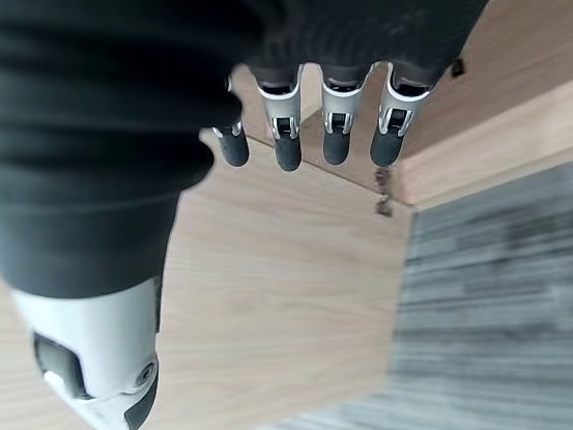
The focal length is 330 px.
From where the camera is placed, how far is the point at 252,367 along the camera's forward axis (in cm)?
47.7

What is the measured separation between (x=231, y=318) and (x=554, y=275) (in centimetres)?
55.0

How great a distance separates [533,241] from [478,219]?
0.332 feet

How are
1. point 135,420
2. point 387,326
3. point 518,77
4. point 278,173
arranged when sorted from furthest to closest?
point 387,326 → point 518,77 → point 278,173 → point 135,420

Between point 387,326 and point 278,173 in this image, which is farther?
point 387,326

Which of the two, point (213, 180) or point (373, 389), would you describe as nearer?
point (213, 180)

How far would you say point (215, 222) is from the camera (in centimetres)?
43.4

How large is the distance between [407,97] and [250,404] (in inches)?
18.99

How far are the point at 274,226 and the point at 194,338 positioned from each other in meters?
0.19

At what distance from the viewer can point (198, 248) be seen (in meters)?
0.42

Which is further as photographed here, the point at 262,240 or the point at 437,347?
the point at 437,347

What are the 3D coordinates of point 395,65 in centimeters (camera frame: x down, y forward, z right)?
(-4.9, 11.5, 3.6)

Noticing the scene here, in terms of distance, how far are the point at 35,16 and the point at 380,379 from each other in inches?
31.26

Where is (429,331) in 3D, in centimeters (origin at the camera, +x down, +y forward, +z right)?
(25.0, 71.0, 30.6)

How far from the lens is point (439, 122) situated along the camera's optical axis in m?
0.71

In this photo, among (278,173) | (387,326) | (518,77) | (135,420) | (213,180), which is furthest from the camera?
(387,326)

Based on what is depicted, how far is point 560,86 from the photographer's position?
567mm

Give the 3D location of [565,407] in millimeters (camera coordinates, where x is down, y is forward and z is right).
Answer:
(312, 529, 451)

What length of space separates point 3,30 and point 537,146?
70.7cm

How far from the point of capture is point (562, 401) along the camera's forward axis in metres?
0.53

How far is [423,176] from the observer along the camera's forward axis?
0.71 m

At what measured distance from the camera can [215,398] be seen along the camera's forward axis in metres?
0.44

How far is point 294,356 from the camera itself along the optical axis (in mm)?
533
